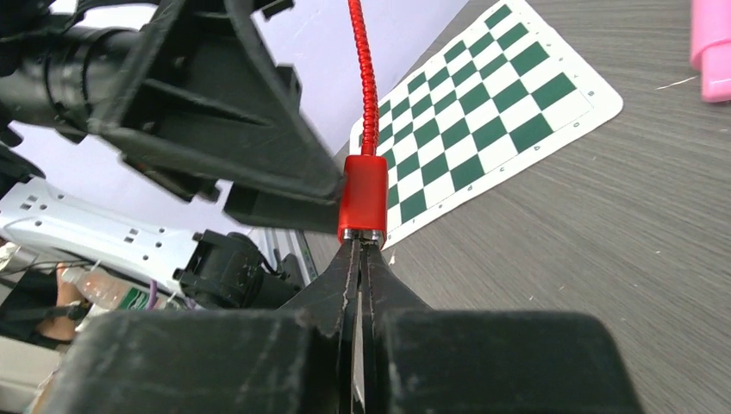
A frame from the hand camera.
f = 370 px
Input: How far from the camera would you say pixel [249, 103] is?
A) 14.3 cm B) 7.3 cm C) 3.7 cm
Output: A)
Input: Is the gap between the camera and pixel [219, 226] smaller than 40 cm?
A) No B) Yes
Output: A)
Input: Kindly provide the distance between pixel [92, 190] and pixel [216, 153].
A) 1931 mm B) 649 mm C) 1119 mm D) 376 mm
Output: B)
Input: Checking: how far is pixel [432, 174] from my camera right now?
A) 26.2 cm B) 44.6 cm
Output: B)
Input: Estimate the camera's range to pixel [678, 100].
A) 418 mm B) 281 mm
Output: B)
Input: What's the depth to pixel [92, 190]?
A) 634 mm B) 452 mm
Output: A)
